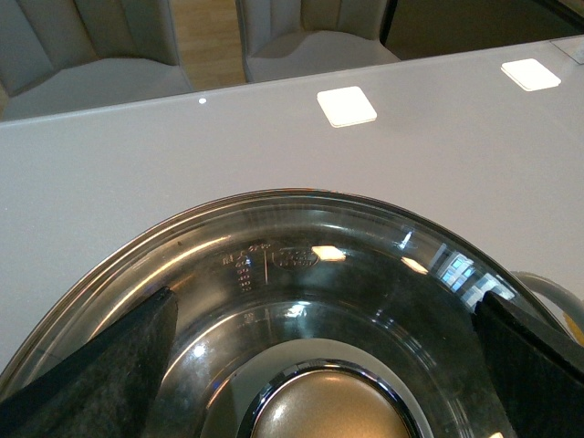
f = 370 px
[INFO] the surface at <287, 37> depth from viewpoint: 1145 mm
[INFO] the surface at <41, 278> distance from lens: 326 mm
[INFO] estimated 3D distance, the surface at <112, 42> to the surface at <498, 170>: 1070 mm
